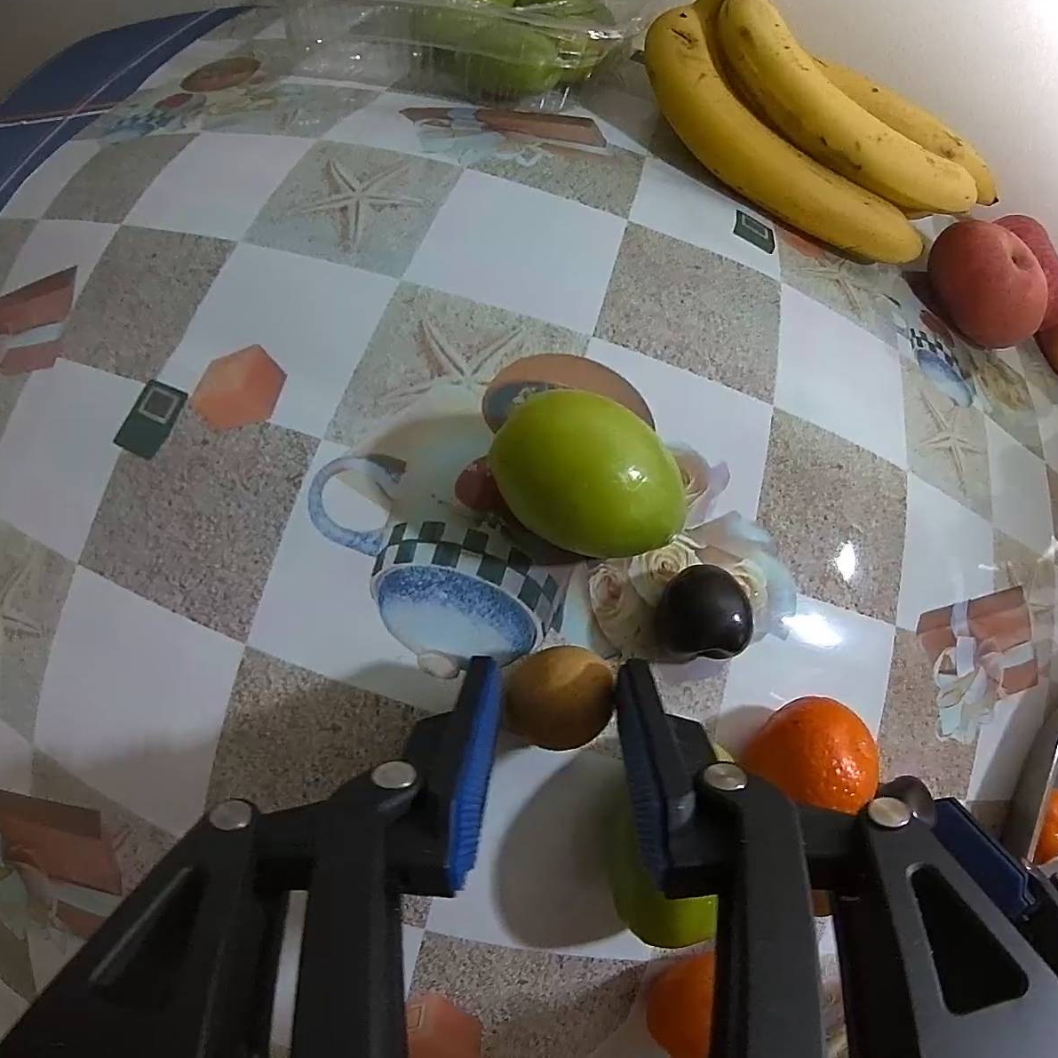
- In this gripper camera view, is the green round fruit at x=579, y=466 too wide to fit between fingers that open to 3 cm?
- Yes.
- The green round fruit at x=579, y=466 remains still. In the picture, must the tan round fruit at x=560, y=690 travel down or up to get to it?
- Up.
